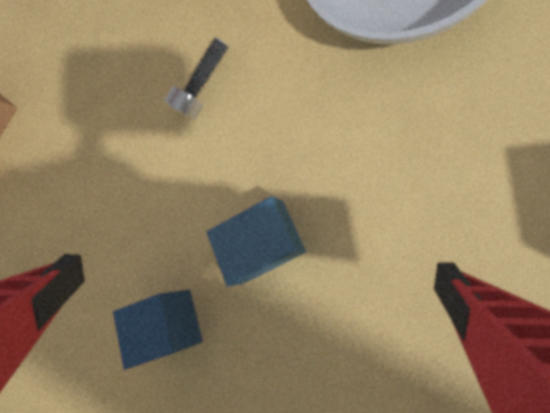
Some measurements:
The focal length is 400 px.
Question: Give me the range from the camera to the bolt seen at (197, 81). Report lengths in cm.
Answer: The bolt seen at (197, 81) has a depth from the camera of 21.0 cm.

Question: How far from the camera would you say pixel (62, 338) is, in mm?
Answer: Pixel (62, 338) is at a depth of 233 mm.

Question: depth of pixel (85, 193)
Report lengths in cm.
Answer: From where the picture was taken, pixel (85, 193) is about 24.1 cm away.

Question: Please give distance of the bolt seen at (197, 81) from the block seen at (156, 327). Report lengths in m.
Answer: The bolt seen at (197, 81) and the block seen at (156, 327) are 0.123 m apart.

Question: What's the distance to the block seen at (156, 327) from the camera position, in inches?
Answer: The block seen at (156, 327) lies at roughly 7.2 in from the camera.

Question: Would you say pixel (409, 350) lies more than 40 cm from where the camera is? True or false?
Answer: false

